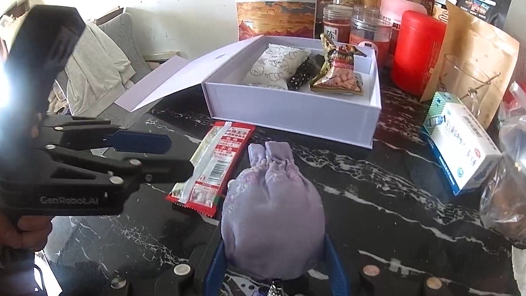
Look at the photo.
**Question:** For a robot that picked up the box @ (464, 150), which way would it carry it to reach the packet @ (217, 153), left or right in the frame?
**Answer:** Left.

**Question:** Find the lilac pouch in the image. Is the box @ (464, 150) to the right or left of it?
**Answer:** Right.

**Question:** Does the packet lie closer to the camera than the lilac pouch, or farther from it?
**Answer:** Farther.

**Question:** Is the width of the lilac pouch shorter than 35 millimetres?
**Answer:** No.

**Question:** In the image, should the box @ (464, 150) move up or down to reach the lilac pouch?
**Answer:** Down.

**Question:** quick depth q: does the box @ (464, 150) need to go farther from the cam or closer to the cam to get to the lilac pouch?
**Answer:** Closer.

**Question:** Which direction on screen, down or up, brings the lilac pouch to the packet?
**Answer:** Up.

